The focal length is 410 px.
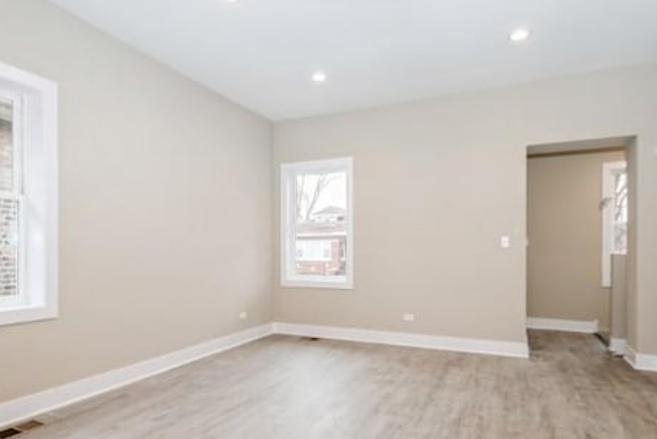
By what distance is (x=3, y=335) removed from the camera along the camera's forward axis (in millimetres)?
2548

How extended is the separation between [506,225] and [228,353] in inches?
133

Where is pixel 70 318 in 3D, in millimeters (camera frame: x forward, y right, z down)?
(2966, -1957, 750)

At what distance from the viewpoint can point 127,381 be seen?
337 cm

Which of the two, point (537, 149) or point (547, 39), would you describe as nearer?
point (547, 39)

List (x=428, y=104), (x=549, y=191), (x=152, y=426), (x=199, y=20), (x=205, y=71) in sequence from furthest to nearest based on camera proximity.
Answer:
1. (x=549, y=191)
2. (x=428, y=104)
3. (x=205, y=71)
4. (x=199, y=20)
5. (x=152, y=426)

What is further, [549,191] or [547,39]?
[549,191]

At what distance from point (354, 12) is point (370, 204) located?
244cm

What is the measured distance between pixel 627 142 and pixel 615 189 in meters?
1.58

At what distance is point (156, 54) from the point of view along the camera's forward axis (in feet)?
12.5

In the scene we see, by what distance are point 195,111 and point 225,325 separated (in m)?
2.40

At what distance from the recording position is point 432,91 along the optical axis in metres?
4.87

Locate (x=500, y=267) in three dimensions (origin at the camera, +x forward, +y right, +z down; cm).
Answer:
(462, 189, 55)

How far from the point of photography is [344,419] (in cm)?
273

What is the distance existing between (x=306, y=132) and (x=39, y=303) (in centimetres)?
379

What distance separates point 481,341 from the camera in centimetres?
461

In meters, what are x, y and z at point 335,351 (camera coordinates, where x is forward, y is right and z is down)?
(4.60, 0.07, 1.52)

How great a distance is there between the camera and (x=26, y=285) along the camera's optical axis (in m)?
2.80

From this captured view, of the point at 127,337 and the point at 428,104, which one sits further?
the point at 428,104

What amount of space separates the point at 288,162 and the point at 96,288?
315cm

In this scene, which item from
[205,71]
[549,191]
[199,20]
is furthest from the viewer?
[549,191]

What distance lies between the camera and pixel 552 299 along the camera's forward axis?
6027 mm

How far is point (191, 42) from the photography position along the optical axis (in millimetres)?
3645
